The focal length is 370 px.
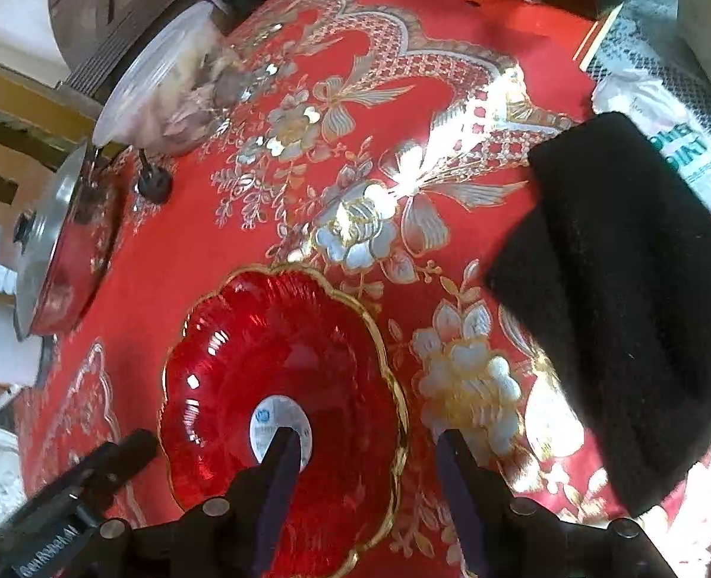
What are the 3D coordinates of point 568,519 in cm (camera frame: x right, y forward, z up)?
(8.8, 10.8, -9.1)

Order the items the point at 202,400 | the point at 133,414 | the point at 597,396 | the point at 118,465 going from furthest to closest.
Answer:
the point at 133,414 > the point at 202,400 > the point at 118,465 > the point at 597,396

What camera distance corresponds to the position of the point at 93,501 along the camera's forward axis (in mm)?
107

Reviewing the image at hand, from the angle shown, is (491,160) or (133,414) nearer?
(491,160)

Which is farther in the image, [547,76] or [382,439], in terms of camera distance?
[547,76]

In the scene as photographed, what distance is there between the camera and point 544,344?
0.428 feet

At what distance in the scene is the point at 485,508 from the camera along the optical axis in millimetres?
71

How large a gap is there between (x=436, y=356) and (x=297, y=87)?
0.236m

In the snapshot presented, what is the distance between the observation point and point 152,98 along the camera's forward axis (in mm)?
237

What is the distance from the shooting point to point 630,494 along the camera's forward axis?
0.301 feet

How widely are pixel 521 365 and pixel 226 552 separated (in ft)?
0.414

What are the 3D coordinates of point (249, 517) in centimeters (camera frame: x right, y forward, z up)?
(-2.5, 7.0, -5.1)

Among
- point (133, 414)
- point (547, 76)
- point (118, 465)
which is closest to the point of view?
point (118, 465)

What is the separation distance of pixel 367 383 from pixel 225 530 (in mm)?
98

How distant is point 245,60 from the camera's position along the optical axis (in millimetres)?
329

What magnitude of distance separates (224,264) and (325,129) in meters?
0.115

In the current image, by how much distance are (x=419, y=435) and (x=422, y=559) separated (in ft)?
0.198

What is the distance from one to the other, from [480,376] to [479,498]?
0.244 ft

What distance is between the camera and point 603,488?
106mm

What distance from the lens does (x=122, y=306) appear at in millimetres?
313

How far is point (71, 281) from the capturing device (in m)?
0.314

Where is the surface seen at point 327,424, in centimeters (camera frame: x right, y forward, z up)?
(-1.4, 17.0, -6.6)

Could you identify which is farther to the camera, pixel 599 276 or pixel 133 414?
pixel 133 414
